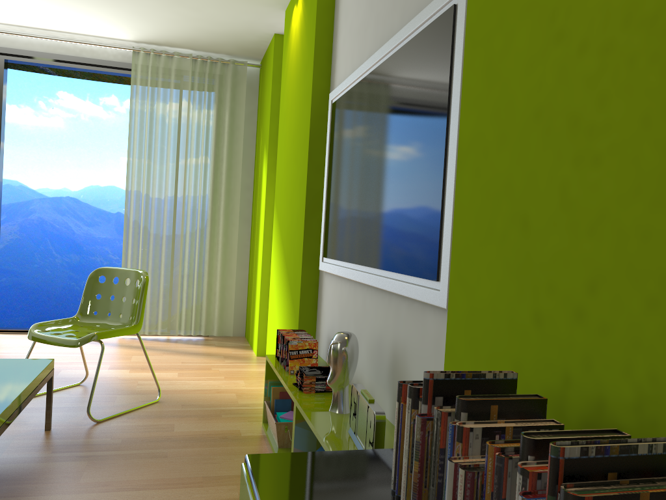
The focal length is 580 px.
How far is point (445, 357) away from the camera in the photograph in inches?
56.3

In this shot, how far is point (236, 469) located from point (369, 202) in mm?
1276

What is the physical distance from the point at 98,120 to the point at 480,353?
1112 cm

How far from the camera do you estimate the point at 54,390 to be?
3444mm

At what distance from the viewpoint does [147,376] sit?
3913 millimetres

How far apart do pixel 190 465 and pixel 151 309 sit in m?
2.96

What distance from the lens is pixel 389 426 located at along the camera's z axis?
2004 millimetres

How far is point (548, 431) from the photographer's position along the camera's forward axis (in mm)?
706

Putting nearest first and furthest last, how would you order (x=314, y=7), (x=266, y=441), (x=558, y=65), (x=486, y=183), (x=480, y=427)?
(x=480, y=427) → (x=558, y=65) → (x=486, y=183) → (x=266, y=441) → (x=314, y=7)

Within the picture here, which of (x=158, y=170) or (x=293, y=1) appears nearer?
(x=293, y=1)

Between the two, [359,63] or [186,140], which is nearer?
[359,63]

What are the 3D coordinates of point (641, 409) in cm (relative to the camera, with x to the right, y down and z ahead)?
(44, 23, 83)

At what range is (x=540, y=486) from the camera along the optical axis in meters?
0.64

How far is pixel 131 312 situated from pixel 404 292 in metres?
2.05

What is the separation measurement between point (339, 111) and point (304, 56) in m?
0.75

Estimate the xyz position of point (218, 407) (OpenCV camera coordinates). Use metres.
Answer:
(-0.66, 0.91, 3.33)

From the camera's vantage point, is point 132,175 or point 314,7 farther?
point 132,175

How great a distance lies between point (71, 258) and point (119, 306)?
831 centimetres

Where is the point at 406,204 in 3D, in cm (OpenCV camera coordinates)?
(25, -15, 192)

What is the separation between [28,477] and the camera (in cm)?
228

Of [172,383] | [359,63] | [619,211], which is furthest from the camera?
[172,383]

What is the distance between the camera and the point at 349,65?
2.81m

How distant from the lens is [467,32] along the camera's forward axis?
141cm
